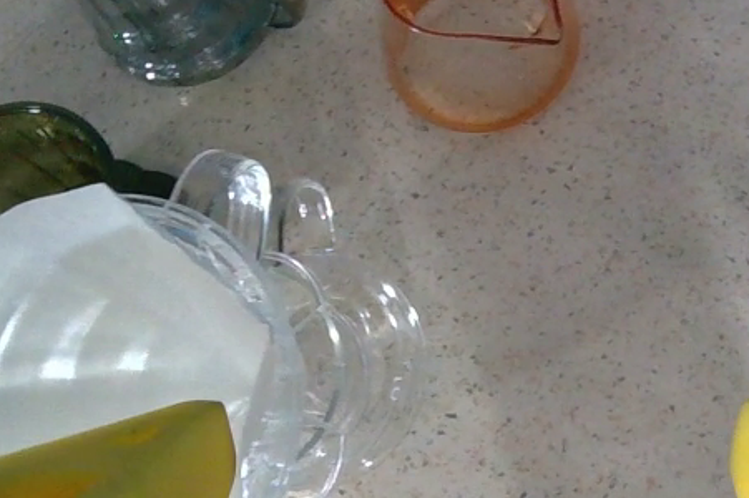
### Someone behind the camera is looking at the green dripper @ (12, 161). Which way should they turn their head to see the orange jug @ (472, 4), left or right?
right

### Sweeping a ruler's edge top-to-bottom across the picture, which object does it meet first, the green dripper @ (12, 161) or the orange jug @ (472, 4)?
the orange jug

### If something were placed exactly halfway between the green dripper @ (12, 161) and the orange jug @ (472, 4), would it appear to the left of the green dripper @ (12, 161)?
no

